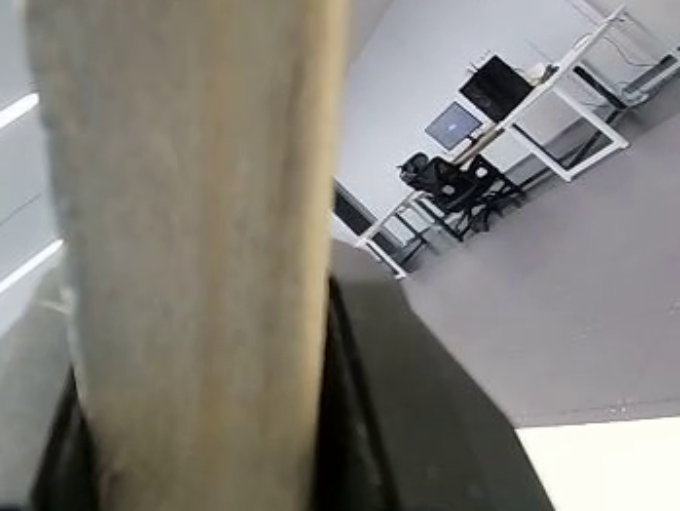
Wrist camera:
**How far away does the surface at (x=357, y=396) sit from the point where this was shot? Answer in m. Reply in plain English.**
Along the camera's viewing axis, the surface at (x=357, y=396) is 0.060 m out.

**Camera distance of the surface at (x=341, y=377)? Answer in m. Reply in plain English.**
The depth of the surface at (x=341, y=377) is 0.062 m.

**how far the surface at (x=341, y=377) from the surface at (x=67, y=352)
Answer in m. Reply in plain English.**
A straight line from the surface at (x=341, y=377) to the surface at (x=67, y=352) would be 0.028 m long.

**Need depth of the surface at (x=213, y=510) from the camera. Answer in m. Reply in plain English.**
The surface at (x=213, y=510) is at a depth of 0.063 m.

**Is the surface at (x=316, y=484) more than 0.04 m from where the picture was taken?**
Yes.

